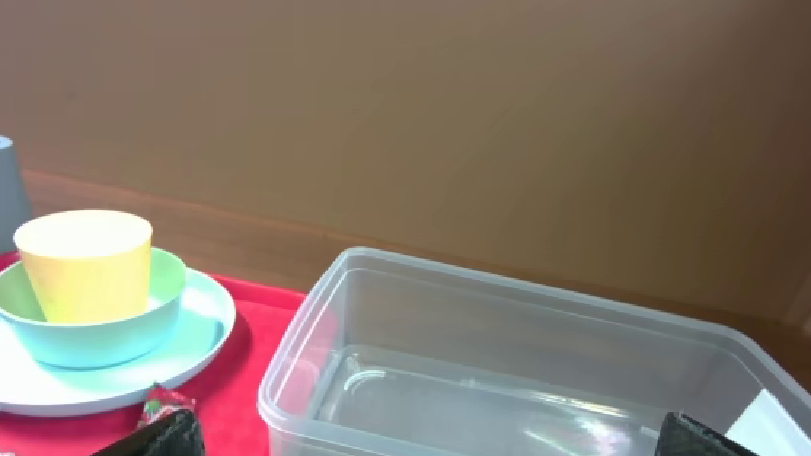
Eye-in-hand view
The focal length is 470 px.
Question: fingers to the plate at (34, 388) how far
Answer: 0.33 m

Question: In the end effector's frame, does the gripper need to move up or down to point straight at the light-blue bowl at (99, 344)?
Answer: down

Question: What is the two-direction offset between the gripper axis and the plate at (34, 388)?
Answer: left: 0.25 m and down: 0.13 m

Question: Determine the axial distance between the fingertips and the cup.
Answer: 0.21 m

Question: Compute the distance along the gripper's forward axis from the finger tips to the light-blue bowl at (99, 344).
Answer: 0.18 m

